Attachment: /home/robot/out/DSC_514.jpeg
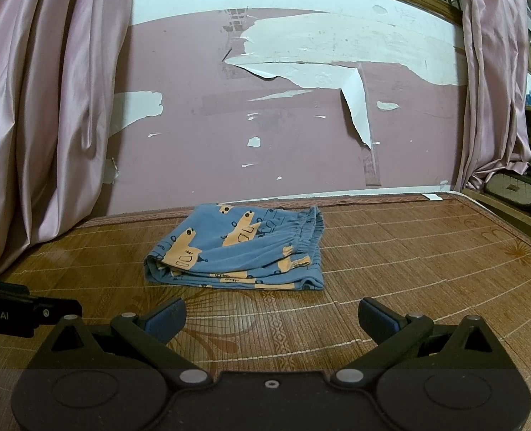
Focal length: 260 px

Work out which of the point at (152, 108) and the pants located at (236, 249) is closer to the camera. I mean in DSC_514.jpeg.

the pants located at (236, 249)

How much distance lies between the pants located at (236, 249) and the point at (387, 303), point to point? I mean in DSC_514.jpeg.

about 180mm

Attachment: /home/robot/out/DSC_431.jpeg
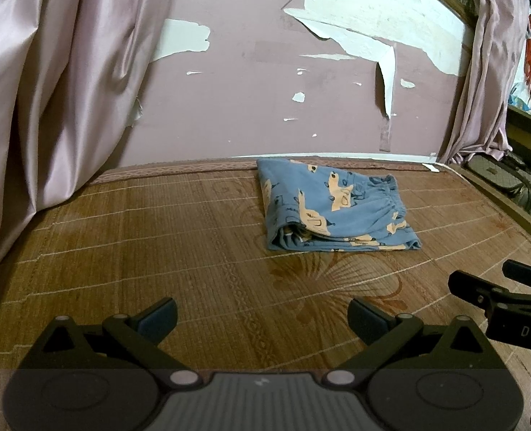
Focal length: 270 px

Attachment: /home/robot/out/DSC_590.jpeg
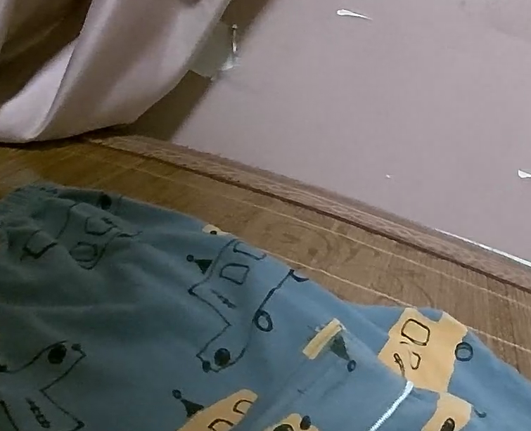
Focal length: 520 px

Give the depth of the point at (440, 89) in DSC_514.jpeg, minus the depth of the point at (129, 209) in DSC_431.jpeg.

233mm

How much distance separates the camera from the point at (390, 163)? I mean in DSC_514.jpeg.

about 600mm

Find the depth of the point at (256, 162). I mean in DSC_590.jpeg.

about 502mm

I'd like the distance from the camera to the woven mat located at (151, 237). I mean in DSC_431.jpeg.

about 279mm

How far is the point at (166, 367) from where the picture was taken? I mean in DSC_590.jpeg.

about 203mm

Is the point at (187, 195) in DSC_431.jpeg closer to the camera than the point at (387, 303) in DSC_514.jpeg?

no

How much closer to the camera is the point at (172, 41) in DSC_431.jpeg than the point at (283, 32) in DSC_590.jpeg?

102mm

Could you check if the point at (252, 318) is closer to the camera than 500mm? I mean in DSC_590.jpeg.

yes

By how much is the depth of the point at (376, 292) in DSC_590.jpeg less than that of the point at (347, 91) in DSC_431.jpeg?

220mm

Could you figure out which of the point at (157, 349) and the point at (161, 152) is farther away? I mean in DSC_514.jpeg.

the point at (161, 152)

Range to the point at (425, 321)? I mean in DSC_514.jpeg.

about 74mm

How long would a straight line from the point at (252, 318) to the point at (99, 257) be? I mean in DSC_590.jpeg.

about 85mm

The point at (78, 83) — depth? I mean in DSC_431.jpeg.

about 258mm

